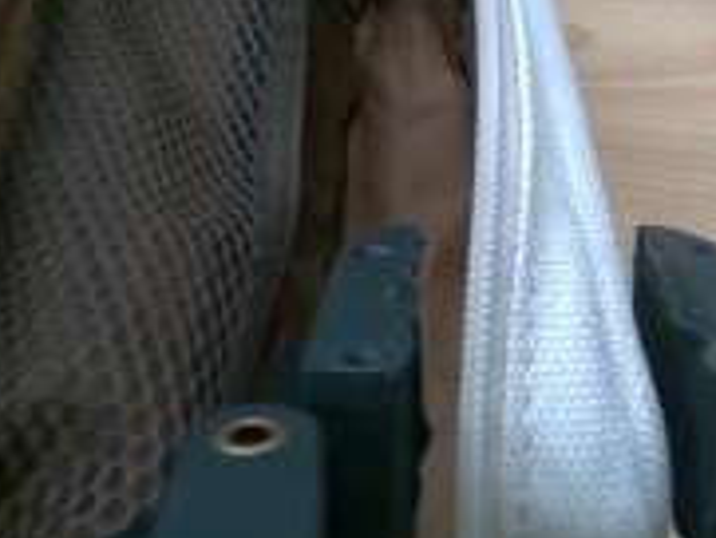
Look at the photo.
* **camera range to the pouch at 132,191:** 14.7 cm
